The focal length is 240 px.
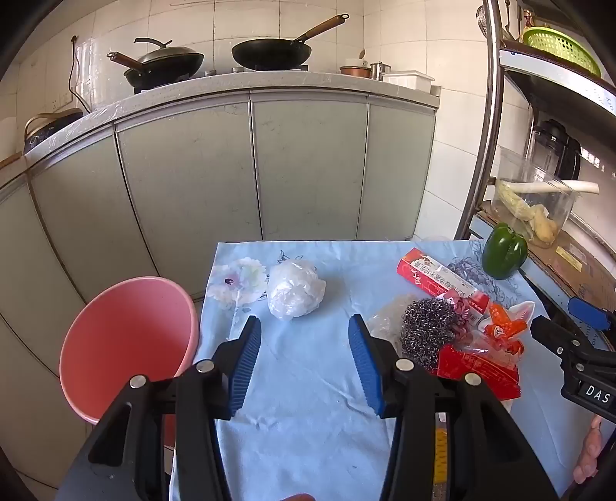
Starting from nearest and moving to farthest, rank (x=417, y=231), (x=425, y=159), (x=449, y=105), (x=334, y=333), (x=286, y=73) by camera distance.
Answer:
(x=334, y=333)
(x=286, y=73)
(x=449, y=105)
(x=425, y=159)
(x=417, y=231)

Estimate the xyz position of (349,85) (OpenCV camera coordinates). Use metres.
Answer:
(0.134, -0.557, 0.592)

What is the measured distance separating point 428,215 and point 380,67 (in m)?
0.777

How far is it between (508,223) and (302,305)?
0.466 metres

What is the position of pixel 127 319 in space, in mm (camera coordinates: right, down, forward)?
(-291, 94, 297)

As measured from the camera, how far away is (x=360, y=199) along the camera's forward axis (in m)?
0.894

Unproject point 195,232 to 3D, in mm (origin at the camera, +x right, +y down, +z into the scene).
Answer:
(-360, -93, 705)

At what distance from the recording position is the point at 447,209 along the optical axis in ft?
3.000

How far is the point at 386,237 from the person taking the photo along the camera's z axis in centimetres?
108.7

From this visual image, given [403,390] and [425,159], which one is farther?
[425,159]

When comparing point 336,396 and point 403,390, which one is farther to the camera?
point 336,396

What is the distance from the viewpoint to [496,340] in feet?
0.520

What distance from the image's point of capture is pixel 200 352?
209mm

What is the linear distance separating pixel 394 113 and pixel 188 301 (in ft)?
2.918

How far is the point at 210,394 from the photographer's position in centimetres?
6.6

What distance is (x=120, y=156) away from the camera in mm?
462

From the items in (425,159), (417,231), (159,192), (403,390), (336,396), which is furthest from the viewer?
(417,231)

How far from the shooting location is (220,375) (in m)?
0.073

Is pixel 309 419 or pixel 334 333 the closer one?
pixel 309 419

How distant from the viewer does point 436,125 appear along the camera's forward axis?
0.805m

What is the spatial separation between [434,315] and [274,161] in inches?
25.39

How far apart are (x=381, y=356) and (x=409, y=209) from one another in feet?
3.624

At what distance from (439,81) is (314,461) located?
121.0 cm
